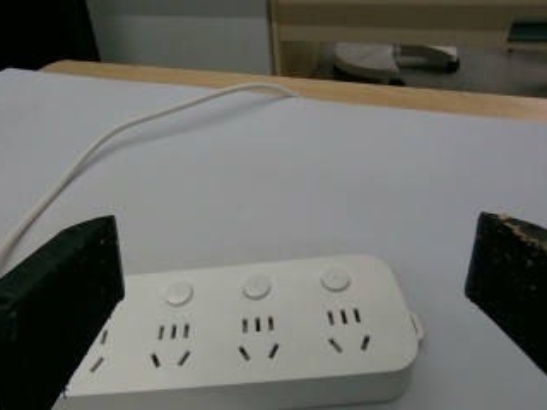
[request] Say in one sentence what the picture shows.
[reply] The picture shows a robot gripper's dark fingers on either side of a view of a white multi-outlet power strip on a pale table.
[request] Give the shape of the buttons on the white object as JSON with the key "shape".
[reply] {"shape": "round"}
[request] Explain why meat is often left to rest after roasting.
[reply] Resting lets the juices settle back through the meat, so fewer run out when it is cut.
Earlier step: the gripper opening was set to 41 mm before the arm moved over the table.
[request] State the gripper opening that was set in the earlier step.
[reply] 41 mm
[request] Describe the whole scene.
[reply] A white power strip lies on a pale tabletop with a light wooden edge, and a white cable curves across the surface behind it. Two dark gripper fingers come in from the left and right sides. Beyond the table, part of some wooden furniture and a light-coloured base with dark casters can be seen.
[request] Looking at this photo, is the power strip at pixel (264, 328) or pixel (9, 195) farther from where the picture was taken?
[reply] That's pixel (9, 195).
